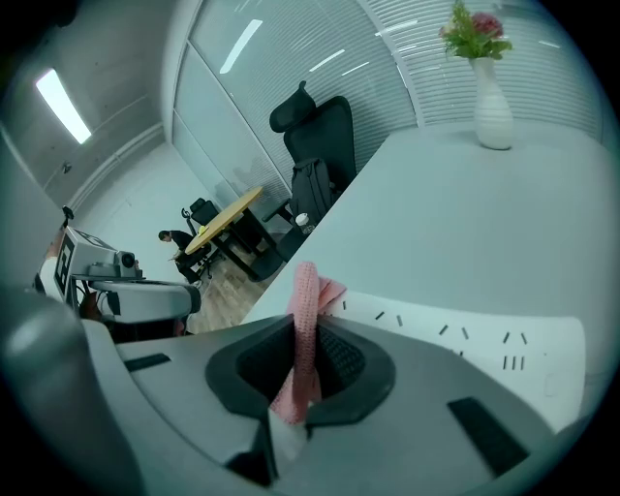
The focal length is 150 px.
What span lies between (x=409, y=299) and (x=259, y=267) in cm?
175.7

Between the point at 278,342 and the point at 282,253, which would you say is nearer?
the point at 278,342

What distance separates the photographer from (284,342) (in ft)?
0.257

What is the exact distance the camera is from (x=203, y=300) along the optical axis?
185.7 cm

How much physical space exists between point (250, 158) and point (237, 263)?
3.561 ft

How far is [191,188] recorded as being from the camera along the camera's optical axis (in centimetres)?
246.8

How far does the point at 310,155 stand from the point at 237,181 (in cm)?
137.5

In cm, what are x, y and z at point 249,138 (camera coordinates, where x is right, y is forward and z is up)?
(-52.3, 110.4, 94.1)

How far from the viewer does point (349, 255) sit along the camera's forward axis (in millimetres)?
183

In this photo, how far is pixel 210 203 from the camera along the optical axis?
105.92 inches

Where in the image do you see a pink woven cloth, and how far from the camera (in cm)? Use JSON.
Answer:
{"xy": [307, 288], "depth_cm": 9.1}

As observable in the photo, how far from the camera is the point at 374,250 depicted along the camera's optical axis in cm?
16.8

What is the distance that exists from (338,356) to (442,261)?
5.19 inches

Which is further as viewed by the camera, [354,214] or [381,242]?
[354,214]

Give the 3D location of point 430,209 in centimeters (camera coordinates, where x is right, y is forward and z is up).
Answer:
(16.8, 16.2, 4.4)

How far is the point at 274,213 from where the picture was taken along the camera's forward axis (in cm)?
96.8

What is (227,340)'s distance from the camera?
0.193ft

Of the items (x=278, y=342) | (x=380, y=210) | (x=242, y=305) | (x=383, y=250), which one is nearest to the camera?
(x=278, y=342)
